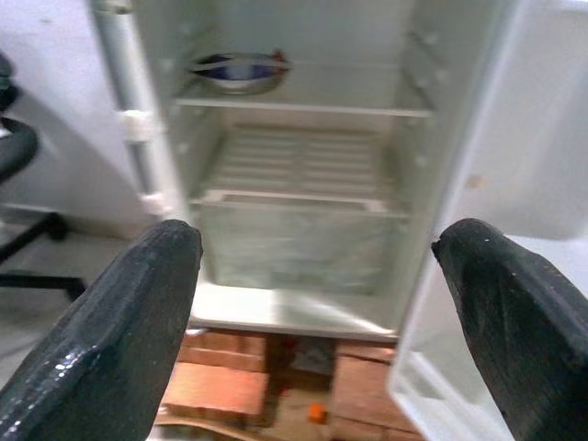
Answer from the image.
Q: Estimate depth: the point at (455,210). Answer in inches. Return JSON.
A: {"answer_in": 14.5}
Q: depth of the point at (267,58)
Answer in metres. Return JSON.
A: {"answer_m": 0.609}
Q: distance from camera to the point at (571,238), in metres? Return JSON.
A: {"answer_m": 0.357}
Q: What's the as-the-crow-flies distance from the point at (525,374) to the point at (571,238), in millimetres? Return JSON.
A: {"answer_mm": 370}
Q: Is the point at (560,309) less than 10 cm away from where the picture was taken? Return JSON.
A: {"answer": true}
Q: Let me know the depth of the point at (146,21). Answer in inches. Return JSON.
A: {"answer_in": 18.4}
